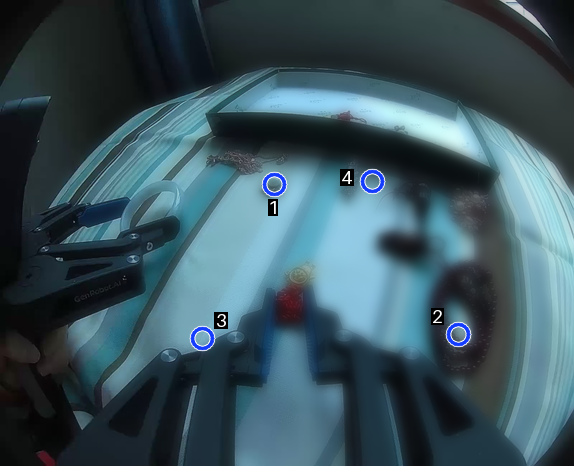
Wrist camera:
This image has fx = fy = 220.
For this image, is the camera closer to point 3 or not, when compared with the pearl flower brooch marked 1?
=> Yes.
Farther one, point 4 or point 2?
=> point 4
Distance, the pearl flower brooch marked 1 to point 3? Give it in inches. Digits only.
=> 5.1
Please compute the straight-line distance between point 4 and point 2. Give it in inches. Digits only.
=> 5.6
